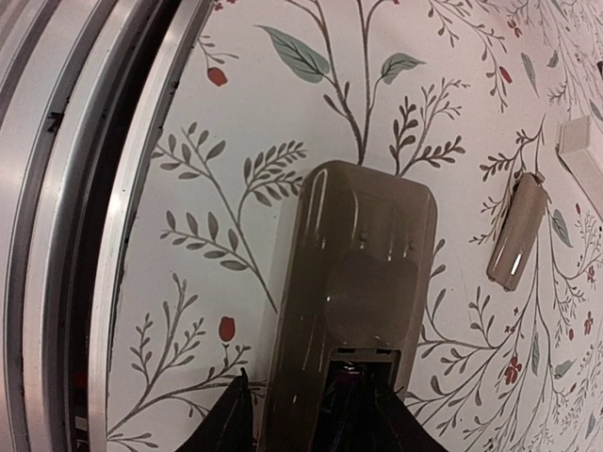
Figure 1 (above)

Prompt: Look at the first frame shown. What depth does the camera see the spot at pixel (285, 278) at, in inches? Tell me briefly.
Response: It's about 3.8 inches away.

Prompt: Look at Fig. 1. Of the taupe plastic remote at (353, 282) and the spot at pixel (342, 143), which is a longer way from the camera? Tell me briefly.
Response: the spot at pixel (342, 143)

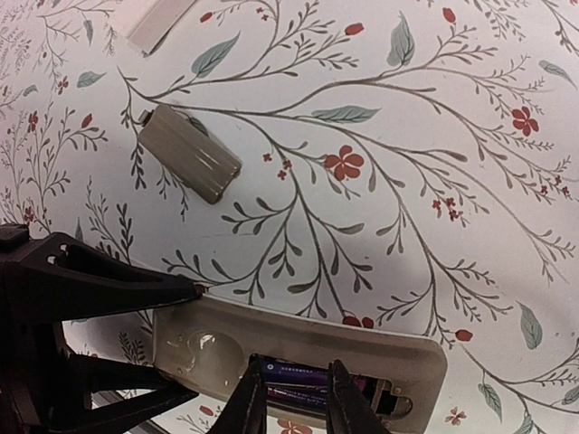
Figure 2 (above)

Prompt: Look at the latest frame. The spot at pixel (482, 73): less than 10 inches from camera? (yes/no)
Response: Yes.

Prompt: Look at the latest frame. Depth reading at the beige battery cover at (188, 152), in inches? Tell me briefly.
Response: Somewhere near 5.4 inches.

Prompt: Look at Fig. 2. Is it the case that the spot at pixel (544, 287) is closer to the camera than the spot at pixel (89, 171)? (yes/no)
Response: Yes.

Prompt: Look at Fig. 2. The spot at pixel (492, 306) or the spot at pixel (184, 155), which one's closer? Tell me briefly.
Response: The spot at pixel (492, 306) is nearer.

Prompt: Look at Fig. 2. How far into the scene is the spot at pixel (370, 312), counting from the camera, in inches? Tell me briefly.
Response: It's roughly 4.9 inches from the lens.

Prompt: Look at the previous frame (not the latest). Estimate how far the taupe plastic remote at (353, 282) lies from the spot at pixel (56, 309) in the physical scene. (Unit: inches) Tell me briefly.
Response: Close to 4.0 inches.

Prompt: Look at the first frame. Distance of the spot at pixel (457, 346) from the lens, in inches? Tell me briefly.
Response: The spot at pixel (457, 346) sits about 4.8 inches away.

